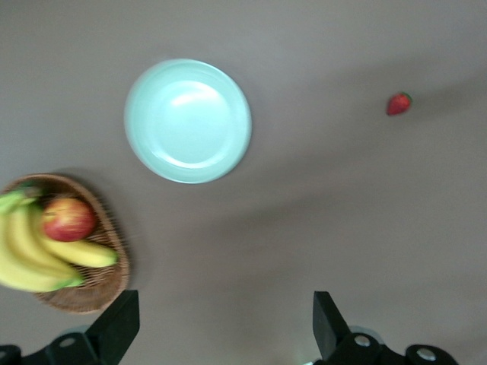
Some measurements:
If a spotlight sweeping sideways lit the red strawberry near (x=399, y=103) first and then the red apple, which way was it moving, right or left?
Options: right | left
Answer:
left
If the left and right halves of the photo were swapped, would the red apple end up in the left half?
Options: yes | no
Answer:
no
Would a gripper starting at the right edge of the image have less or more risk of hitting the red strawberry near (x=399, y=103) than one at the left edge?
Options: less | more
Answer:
more
